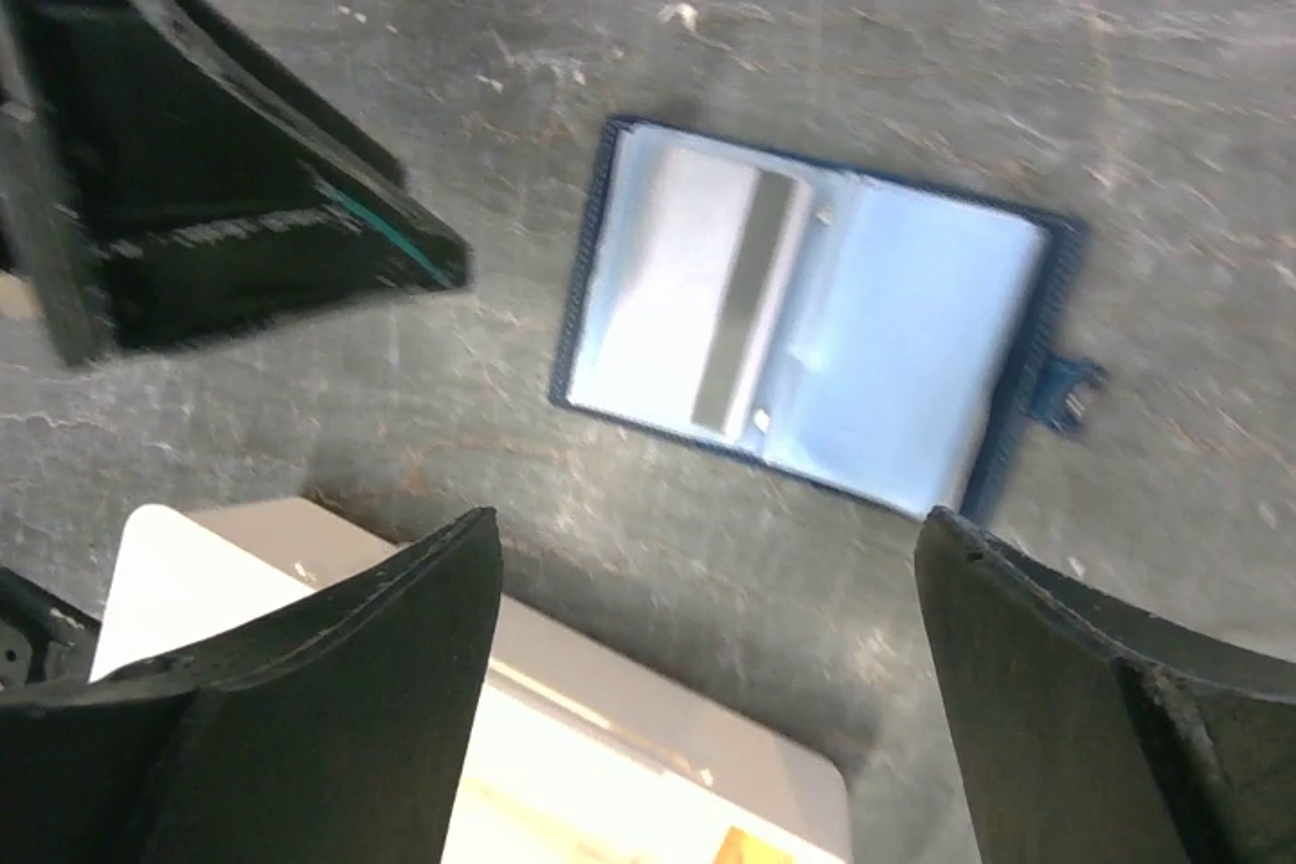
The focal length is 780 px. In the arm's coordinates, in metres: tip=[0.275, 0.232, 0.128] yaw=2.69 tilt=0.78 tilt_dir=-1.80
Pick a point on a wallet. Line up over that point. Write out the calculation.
Wallet: at (812, 301)
Where the gripper would land: (783, 444)
Offset right in the picture: about 0.009 m
Offset up in the picture: about 0.046 m
Picture right, in the arm's axes = (cos(yaw), sin(yaw)) = (cos(2.69), sin(2.69)) = (-0.900, 0.436)
Picture up, in the arm's axes = (-sin(yaw), cos(yaw)) = (-0.436, -0.900)
Move = offset right * picture right + offset up * picture up = 0.009 * (-0.900, 0.436) + 0.046 * (-0.436, -0.900) = (-0.028, -0.037) m
New position = tip + move = (0.275, 0.232) + (-0.028, -0.037) = (0.247, 0.195) m
Distance to move = sqrt((-0.028)^2 + (-0.037)^2) = 0.046 m
Already lined up (within 0.02 m)? 0.046 >= 0.02, so no
